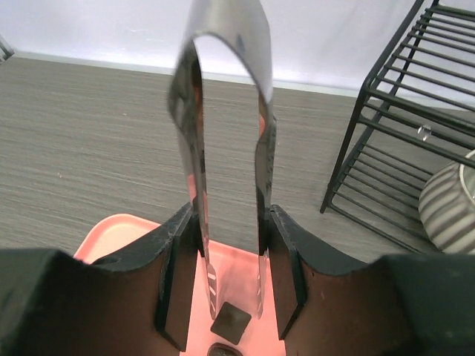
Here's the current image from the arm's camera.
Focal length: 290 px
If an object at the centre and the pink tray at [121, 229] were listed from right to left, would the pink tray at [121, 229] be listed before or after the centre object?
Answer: After.
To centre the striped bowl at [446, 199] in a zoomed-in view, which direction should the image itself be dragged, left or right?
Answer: Left.
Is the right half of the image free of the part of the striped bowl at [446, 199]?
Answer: No.
